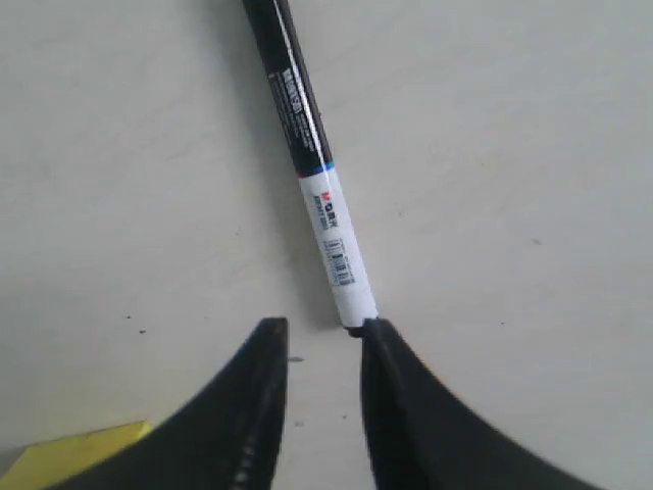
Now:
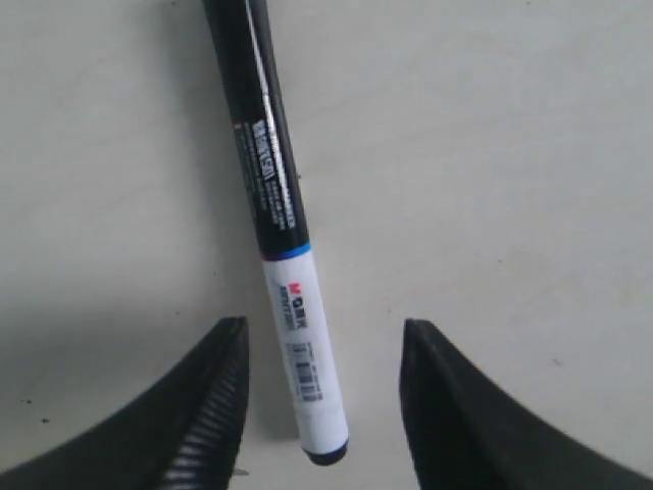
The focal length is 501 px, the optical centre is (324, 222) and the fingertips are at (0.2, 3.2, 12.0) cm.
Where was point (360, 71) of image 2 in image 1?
[357, 26]
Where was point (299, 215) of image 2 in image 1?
[323, 140]
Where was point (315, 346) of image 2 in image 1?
[345, 241]
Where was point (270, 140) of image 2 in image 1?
[296, 83]
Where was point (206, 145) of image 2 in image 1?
[248, 98]
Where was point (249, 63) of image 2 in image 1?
[275, 27]
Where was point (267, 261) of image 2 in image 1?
[302, 178]
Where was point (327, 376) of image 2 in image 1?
[356, 264]
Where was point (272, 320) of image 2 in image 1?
[310, 223]
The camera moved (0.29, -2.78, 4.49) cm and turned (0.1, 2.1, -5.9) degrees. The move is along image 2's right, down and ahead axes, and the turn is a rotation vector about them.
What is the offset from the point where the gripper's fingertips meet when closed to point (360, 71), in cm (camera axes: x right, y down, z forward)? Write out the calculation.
Same point in image 1: (357, 26)
Lens distortion: small
With the camera's turn undone = (357, 26) rotated by (-0.1, -2.1, 5.9) degrees = (358, 31)
Parallax in y = 31 - 71 = -40 px
Pixels from centre = 31 - 222 = -191 px
Depth = (focal length * move down - pixels from centre * move ahead) / parallax = (501 * (-2.78) - (-191) * 4.49) / (-40) = (-1392.78 - (-857.59)) / (-40) = -535.19 / (-40) = 13.4 cm
Right of the camera = (x - centre x) * depth / focal length = (360 - 324) * 13.4 / 501 = 1.0 cm
Down from the camera = (y - centre y) * depth / focal length = (71 - 222) * 13.4 / 501 = -4.0 cm
Offset = (right, down, depth) - fingertips = (1.0, -4.0, 13.4) - (0.2, 3.2, 12.0) = (0.8, -7.2, 1.4) cm
Between the fingers? no
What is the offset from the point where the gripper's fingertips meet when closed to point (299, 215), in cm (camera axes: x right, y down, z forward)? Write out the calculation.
Same point in image 1: (323, 140)
Lens distortion: small
With the camera's turn undone = (323, 140) rotated by (-0.1, -2.1, 5.9) degrees = (313, 140)
Parallax in y = 140 - 215 = -75 px
Pixels from centre = 140 - 222 = -82 px
Depth = (focal length * move down - pixels from centre * move ahead) / parallax = (501 * (-2.78) - (-82) * 4.49) / (-75) = (-1392.78 - (-368.18)) / (-75) = -1024.6 / (-75) = 13.7 cm
Right of the camera = (x - centre x) * depth / focal length = (299 - 324) * 13.7 / 501 = -0.7 cm
Down from the camera = (y - centre y) * depth / focal length = (215 - 222) * 13.7 / 501 = -0.2 cm
Offset = (right, down, depth) - fingertips = (-0.7, -0.2, 13.7) - (0.2, 3.2, 12.0) = (-0.9, -3.4, 1.7) cm
Between the fingers? no
